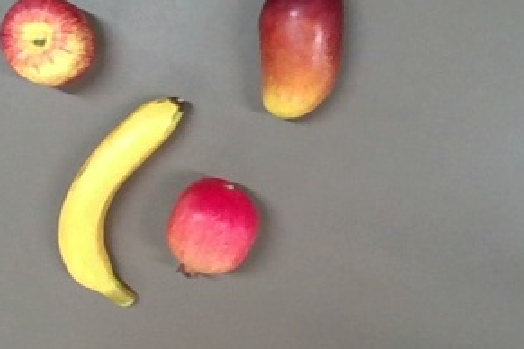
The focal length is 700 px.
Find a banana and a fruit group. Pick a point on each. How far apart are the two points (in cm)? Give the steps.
Banana: pixel (81, 240), depth ~ 60.5 cm
Fruit group: pixel (303, 15), depth ~ 53.0 cm
Gap across the image ~ 25.1 cm
Depth gap = 60.5 - 53.0 = 7.5 cm
Distance = sqrt(gap across the image**2 + depth gap**2) = sqrt(25.1**2 + 7.5**2) = 26.2 cm
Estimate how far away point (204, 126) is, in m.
0.61
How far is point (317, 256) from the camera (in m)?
0.62
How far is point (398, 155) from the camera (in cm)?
59.8
